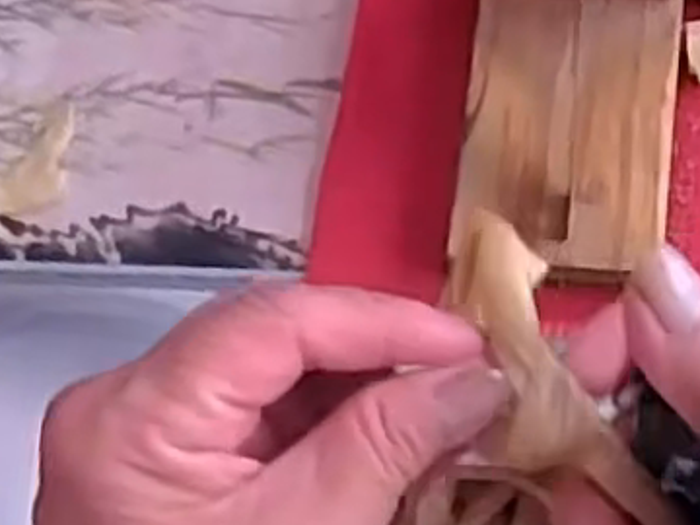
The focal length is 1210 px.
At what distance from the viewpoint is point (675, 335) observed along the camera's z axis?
0.224 meters

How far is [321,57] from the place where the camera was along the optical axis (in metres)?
0.389

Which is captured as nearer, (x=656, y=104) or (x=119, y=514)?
(x=119, y=514)

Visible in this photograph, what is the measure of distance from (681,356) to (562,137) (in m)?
0.131

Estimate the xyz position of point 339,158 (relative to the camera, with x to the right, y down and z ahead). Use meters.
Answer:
(-0.003, -0.031, 0.372)

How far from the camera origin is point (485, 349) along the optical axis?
24.7 cm

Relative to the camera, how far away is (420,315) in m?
0.242

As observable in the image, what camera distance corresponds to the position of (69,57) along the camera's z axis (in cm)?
40.7

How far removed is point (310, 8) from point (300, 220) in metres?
0.073

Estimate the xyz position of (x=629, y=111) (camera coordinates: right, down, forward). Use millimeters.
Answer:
(79, -43, 341)

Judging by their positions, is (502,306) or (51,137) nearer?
(502,306)

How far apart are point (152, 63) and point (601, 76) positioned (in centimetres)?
14.4

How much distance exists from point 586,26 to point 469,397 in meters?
0.154

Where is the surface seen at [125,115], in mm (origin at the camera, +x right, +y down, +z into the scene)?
(-69, -45, 395)

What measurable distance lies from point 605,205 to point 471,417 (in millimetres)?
112

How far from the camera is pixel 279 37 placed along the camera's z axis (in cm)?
39.5

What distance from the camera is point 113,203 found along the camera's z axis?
15.16 inches

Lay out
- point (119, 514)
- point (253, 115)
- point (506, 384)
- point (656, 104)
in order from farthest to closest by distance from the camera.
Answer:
point (253, 115) → point (656, 104) → point (506, 384) → point (119, 514)

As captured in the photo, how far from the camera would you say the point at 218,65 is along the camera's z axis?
15.59 inches

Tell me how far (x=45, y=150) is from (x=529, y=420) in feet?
0.689

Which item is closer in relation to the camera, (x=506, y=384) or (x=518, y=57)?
(x=506, y=384)

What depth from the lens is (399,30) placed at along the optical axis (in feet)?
1.232

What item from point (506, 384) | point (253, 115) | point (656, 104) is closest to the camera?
point (506, 384)
